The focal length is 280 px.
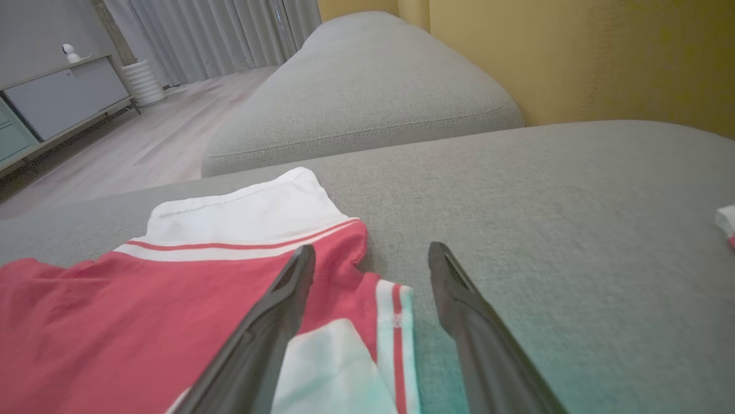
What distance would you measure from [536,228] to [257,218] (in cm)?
17.6

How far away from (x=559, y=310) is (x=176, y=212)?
257mm

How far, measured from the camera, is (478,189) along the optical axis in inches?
7.72

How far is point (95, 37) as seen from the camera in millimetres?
2369

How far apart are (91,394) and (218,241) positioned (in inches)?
3.71

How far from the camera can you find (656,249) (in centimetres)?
13.7

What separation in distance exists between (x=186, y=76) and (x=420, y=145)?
3965 mm

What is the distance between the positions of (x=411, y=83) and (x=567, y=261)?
17.13 inches

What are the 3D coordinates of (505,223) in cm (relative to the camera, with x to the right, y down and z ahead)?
(8.0, -0.4, 16.4)

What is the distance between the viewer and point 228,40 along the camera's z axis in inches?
117.03

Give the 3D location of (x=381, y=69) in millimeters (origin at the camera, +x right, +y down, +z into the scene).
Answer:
(27, -316, 554)

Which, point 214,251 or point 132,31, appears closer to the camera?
point 214,251

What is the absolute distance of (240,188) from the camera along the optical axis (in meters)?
0.247

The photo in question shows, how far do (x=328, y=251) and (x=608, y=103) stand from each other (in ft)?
1.468

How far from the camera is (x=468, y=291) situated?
84 mm

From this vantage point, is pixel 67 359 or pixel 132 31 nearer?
pixel 67 359

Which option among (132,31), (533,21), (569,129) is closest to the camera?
(569,129)

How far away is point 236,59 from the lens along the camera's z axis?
3.082 metres

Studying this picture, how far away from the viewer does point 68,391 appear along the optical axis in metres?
0.115

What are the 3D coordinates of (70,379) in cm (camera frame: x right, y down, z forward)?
(-13.2, 6.6, 11.8)

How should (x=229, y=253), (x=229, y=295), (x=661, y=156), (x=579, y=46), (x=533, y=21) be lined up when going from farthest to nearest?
1. (x=533, y=21)
2. (x=579, y=46)
3. (x=661, y=156)
4. (x=229, y=253)
5. (x=229, y=295)

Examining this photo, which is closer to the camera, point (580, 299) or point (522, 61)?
point (580, 299)

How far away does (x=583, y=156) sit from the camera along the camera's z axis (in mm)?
216
